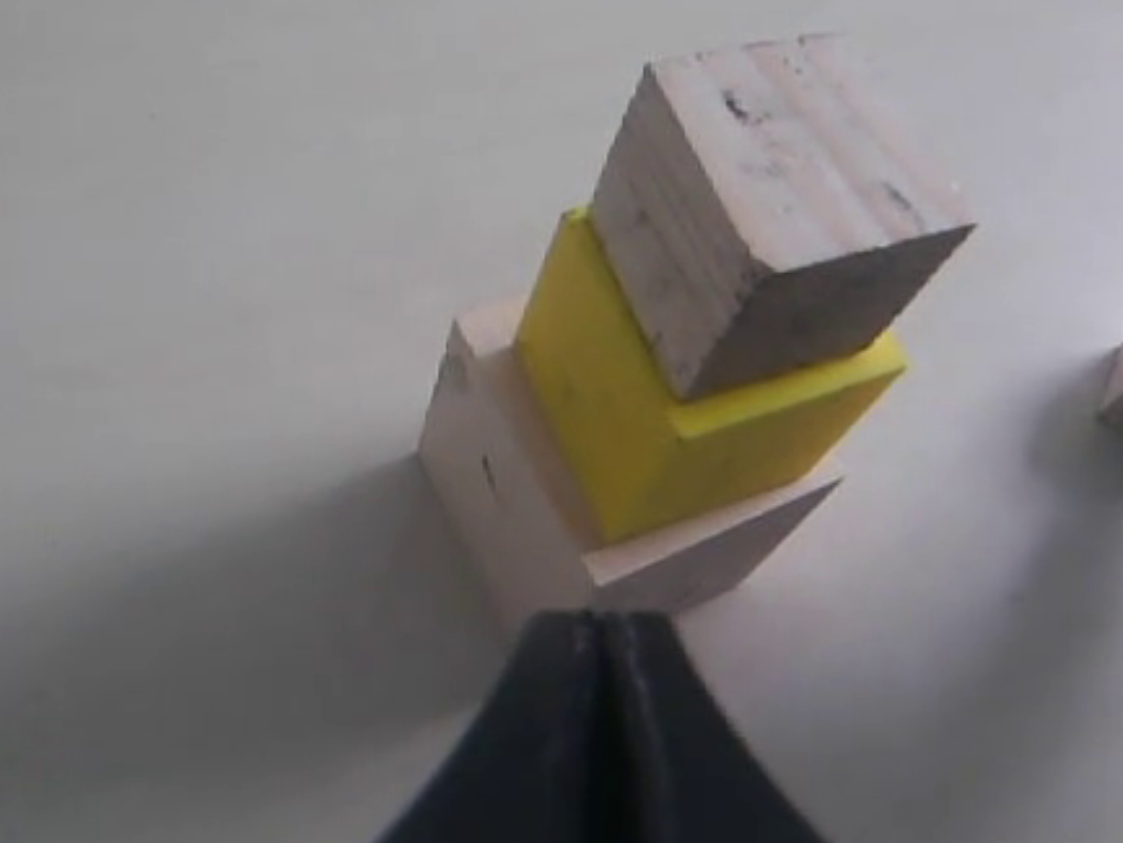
the big pale wood cube at column 771, row 224 width: 6.2 cm.
farther item, the big pale wood cube at column 771, row 224 vs the yellow cube at column 657, row 463: The yellow cube.
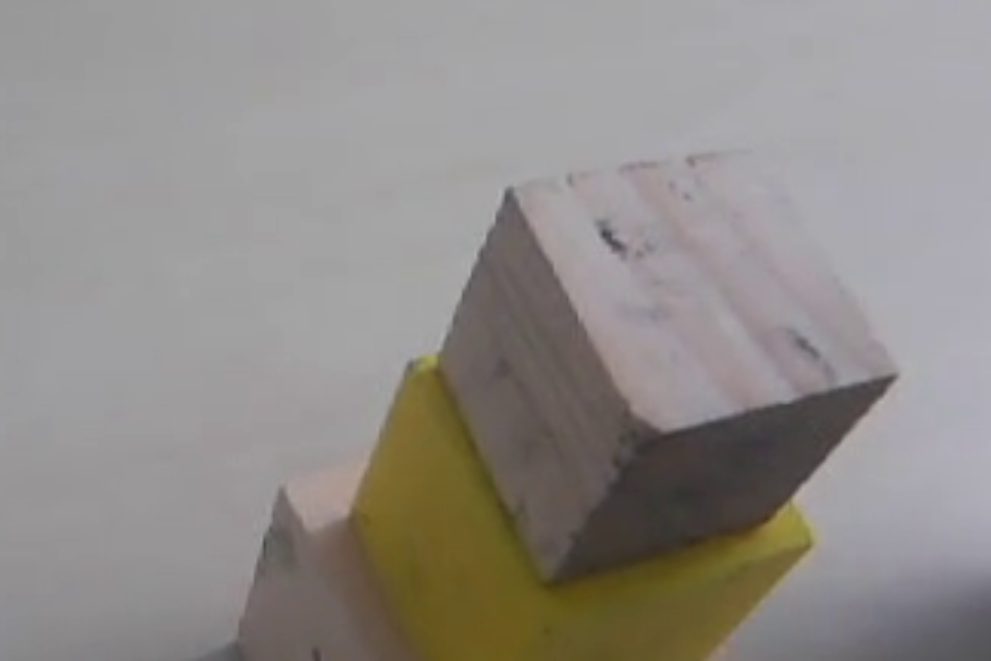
the small pale wood cube at column 662, row 356 width: 6.6 cm.
farther item, the small pale wood cube at column 662, row 356 vs the yellow cube at column 518, row 647: The yellow cube.
